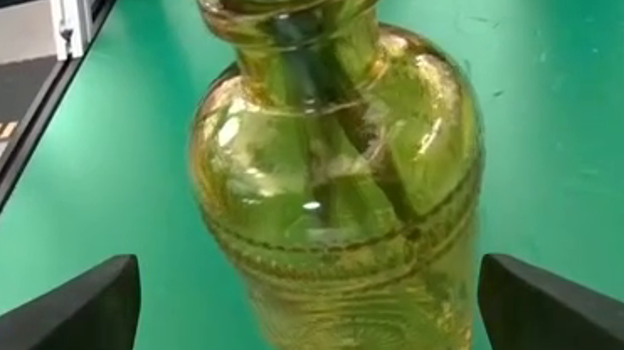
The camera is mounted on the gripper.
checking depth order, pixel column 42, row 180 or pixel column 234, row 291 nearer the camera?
pixel column 234, row 291

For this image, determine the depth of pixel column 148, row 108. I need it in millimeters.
331

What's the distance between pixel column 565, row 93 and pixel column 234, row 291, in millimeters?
177

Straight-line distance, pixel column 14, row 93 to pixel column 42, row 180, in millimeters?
1941

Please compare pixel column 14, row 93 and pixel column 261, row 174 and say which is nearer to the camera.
pixel column 261, row 174

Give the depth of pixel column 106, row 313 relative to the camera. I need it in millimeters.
84

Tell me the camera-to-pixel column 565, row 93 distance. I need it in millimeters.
265

